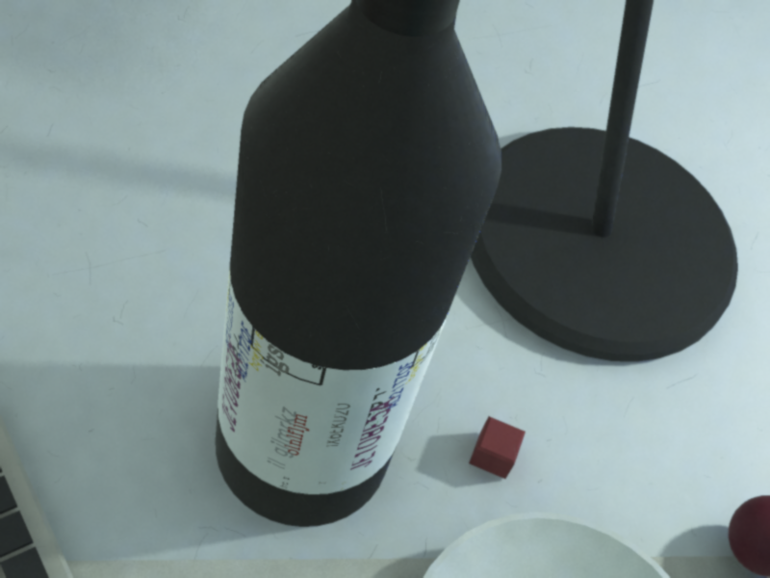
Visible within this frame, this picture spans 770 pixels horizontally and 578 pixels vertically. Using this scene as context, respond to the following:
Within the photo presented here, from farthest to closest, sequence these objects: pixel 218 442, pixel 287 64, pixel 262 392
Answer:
pixel 218 442
pixel 262 392
pixel 287 64

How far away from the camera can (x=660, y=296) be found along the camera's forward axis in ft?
2.073

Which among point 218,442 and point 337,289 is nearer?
point 337,289

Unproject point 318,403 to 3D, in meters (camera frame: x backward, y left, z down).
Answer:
(-0.437, 0.026, 0.044)

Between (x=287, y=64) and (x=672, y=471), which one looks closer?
(x=287, y=64)

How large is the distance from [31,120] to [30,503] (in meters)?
0.244

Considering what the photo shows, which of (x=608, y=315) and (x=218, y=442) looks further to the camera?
(x=608, y=315)

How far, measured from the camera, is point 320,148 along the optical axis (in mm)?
340

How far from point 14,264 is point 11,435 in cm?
10.0

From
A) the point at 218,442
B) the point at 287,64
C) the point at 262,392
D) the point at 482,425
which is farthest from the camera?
the point at 482,425

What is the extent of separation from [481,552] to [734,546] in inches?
5.03

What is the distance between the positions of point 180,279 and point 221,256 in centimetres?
2.7

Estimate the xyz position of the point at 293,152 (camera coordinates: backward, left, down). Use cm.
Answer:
(-34.6, 2.8, -4.2)

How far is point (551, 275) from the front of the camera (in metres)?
0.628

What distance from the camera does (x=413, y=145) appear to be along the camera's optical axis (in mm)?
337

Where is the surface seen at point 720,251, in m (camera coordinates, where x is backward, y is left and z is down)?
(-0.657, -0.196, -0.022)

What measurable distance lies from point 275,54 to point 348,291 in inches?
14.78

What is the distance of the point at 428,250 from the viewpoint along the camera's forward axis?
35.9 cm

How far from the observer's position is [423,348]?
42.9cm

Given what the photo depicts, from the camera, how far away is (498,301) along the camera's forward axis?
0.626 metres

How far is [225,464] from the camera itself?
1.754 ft

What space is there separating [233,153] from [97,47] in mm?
114

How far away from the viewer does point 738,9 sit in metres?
0.810
